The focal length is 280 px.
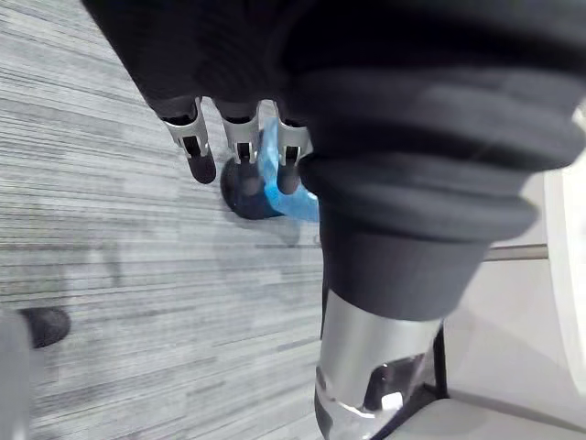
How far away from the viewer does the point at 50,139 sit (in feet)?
1.53

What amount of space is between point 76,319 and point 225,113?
0.53m

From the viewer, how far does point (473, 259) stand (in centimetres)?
7.2

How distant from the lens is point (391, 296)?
0.07 m

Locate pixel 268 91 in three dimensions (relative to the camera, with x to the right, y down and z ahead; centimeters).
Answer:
(-0.8, -3.7, 7.3)

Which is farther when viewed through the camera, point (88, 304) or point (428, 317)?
point (88, 304)

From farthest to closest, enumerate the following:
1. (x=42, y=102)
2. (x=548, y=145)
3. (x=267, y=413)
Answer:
(x=267, y=413) → (x=42, y=102) → (x=548, y=145)

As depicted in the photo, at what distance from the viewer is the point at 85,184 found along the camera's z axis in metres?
0.49

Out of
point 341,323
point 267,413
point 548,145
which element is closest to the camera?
point 548,145

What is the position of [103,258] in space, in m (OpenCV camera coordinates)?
(-0.355, 0.054, 0.500)

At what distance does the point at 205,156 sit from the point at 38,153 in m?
0.49

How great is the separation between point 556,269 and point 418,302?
44.3cm

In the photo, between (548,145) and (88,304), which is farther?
(88,304)

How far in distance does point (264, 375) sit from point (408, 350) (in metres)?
0.70

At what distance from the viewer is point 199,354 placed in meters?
0.59

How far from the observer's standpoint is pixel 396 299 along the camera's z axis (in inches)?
2.84

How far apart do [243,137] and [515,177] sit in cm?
12.3

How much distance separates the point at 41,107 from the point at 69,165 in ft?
0.34

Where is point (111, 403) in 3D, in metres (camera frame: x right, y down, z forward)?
(-0.337, 0.312, 0.493)

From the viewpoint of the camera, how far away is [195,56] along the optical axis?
0.07m

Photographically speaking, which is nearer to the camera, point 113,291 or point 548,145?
point 548,145

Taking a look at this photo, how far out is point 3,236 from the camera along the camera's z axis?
422 mm

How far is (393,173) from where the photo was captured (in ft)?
0.20
